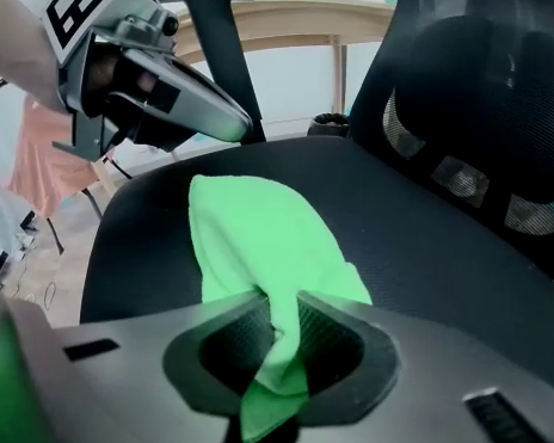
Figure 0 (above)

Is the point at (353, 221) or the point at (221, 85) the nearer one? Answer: the point at (353, 221)
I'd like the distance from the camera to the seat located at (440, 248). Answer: 138 mm
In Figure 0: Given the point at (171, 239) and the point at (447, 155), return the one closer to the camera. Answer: the point at (171, 239)
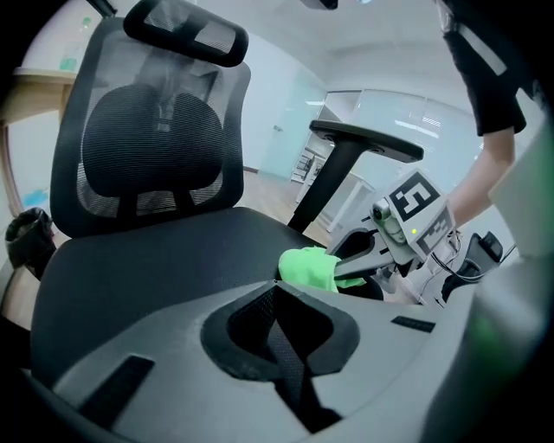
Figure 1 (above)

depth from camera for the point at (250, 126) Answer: 2087 mm
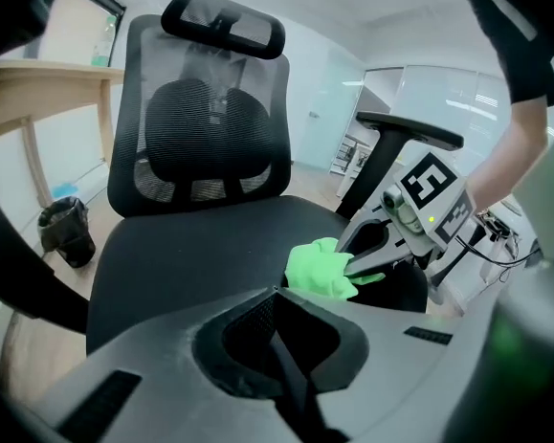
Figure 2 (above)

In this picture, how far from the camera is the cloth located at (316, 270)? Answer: 169 mm
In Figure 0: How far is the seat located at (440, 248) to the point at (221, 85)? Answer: 340 mm
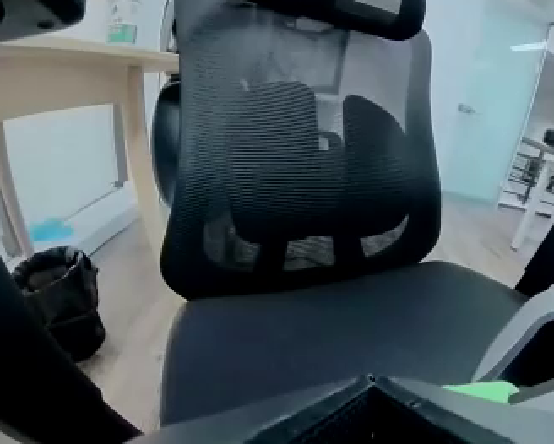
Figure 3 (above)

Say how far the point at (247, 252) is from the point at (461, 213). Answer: 2413 mm
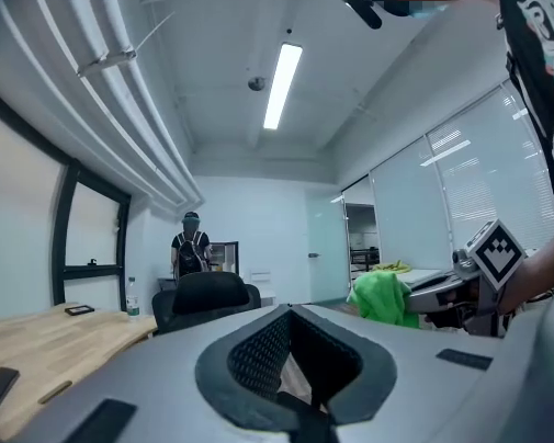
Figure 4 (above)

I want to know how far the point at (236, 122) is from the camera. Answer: 2728 mm
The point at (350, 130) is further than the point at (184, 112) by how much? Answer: 578 mm
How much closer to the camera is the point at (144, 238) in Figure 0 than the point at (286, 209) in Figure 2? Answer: 198 mm
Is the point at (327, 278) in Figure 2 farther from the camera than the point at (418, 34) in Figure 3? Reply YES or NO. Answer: NO
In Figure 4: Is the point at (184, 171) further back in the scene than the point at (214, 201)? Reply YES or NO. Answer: NO
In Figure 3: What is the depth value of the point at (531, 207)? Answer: 1309 mm
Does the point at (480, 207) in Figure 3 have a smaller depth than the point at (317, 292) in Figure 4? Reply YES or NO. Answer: YES
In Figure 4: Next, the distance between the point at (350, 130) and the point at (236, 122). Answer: 2204 mm
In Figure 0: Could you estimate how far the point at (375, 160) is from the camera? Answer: 254 mm
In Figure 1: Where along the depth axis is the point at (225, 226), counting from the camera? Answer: 265 mm
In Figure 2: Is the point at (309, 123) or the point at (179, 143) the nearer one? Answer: the point at (179, 143)
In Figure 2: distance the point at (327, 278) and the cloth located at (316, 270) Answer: 17 mm
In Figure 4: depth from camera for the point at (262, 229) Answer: 3056 mm
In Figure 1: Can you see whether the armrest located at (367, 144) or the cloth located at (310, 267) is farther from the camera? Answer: the armrest
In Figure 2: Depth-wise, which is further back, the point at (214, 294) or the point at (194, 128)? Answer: the point at (194, 128)
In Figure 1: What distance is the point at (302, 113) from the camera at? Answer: 2292 mm
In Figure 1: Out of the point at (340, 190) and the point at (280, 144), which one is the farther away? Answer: the point at (280, 144)
